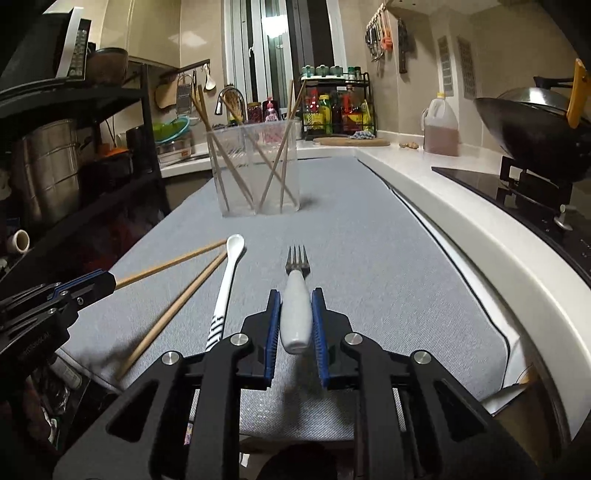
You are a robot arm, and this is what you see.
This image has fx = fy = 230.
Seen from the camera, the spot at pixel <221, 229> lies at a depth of 34.6 cm.
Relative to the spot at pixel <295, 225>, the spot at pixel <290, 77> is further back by 83.3 cm.
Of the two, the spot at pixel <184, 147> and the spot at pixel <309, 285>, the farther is the spot at pixel <184, 147>.
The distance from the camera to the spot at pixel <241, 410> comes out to 11.0 cm.
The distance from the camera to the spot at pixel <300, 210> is 38.4 cm.
